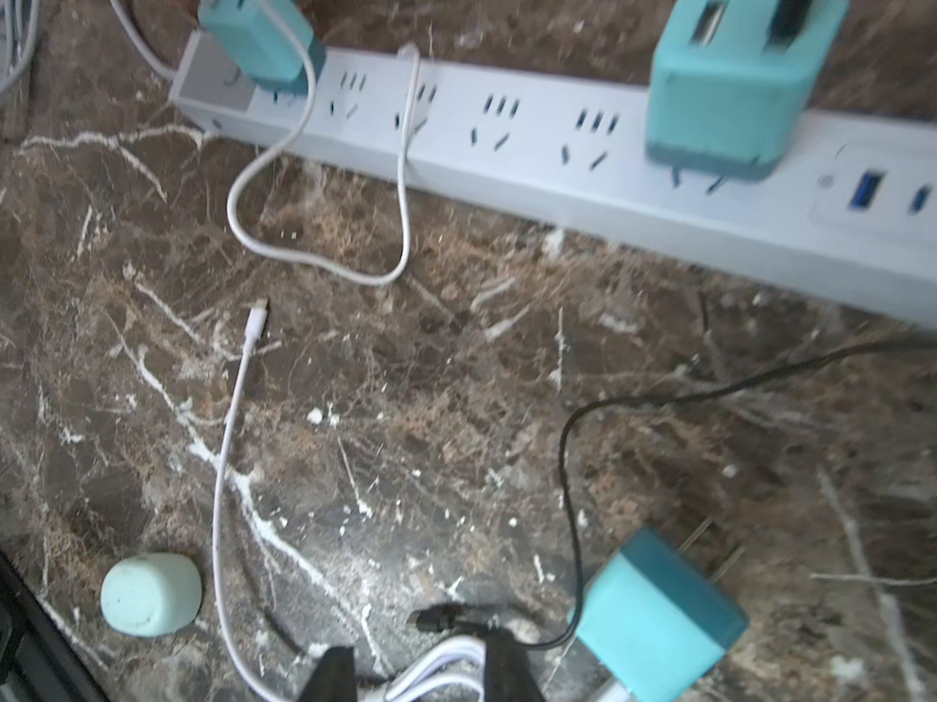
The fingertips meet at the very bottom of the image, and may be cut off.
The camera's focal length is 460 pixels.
Q1. vertical gripper-frame offset to the teal wall adapter at pixel (231,29)? Roughly is fine.
A1. The teal wall adapter at pixel (231,29) is 5 in up.

Q2. How far up or down in the gripper frame must the TCP shift to be aligned with the power strip at pixel (918,223)? Roughly is fine.
A2. Roughly 3 in up.

Q3. Is the gripper currently to the right of the teal charger at pixel (741,52), so that it must move left? Return a boolean.
A3. False

Q4. In the direction the gripper is pointing, how far off is the teal charger at pixel (741,52)? Roughly is fine.
A4. Approx. 3 in.

Q5. To point my fingers straight at the teal charger at pixel (741,52), up or down in my image?
A5. Needs to go up.

Q6. The teal wall adapter at pixel (231,29): still ahead of the fingertips after they advance 20 in in the direction they face? Return a boolean.
A6. False

Q7. Lateral offset direction of the teal wall adapter at pixel (231,29) relative to the TCP: left or right?
A7. From what I can see, left.

Q8. The power strip at pixel (918,223) - right of the hand or not? Return a boolean.
A8. True

